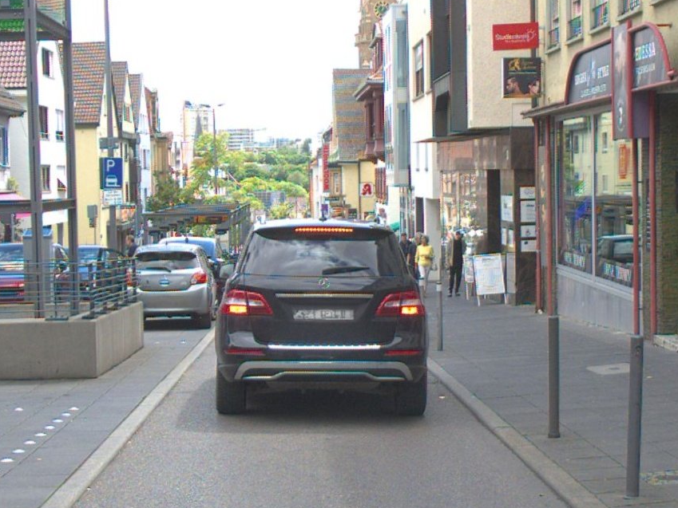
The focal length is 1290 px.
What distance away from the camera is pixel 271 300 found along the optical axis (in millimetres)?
10840

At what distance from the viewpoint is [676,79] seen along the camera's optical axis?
48.6ft

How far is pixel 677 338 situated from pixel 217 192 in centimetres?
4825

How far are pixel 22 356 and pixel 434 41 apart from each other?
19.3 m

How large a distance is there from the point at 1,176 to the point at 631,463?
47.5 meters

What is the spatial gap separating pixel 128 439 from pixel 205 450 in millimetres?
647

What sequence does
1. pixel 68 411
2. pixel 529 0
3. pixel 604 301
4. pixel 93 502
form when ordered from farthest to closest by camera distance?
pixel 529 0 > pixel 604 301 > pixel 68 411 > pixel 93 502

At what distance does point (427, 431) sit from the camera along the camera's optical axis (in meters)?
10.8

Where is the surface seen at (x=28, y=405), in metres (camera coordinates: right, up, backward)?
(-2.97, -1.38, -12.32)

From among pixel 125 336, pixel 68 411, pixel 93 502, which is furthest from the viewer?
pixel 125 336

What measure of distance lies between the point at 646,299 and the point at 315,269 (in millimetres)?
7970

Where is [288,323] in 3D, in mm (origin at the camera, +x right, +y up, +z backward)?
(-422, -557, -10882)

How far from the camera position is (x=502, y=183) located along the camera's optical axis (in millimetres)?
31599

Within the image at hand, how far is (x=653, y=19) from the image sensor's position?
16777 millimetres

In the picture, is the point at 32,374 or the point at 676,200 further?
the point at 676,200

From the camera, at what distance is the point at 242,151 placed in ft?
214

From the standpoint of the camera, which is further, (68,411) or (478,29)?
(478,29)

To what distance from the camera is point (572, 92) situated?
20.2m

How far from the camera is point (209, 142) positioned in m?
63.9

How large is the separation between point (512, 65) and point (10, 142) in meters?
35.6

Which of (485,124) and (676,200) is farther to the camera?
(485,124)

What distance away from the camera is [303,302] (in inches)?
431

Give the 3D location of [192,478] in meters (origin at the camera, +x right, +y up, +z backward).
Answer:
(-0.97, -1.42, -8.55)
